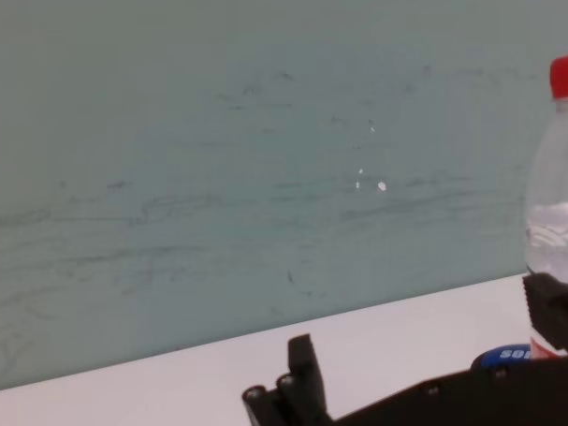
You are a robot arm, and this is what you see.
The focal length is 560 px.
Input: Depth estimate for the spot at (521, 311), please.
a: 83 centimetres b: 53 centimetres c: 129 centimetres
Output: b: 53 centimetres
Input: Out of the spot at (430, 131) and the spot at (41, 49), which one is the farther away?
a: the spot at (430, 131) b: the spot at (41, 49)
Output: a: the spot at (430, 131)
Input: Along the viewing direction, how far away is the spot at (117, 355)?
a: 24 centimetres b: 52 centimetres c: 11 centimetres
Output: b: 52 centimetres
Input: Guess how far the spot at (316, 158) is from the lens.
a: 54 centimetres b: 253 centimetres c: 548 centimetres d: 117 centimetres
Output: a: 54 centimetres
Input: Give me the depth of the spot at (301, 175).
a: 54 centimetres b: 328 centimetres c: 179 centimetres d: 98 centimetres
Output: a: 54 centimetres
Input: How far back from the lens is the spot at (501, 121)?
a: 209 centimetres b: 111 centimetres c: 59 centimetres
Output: c: 59 centimetres
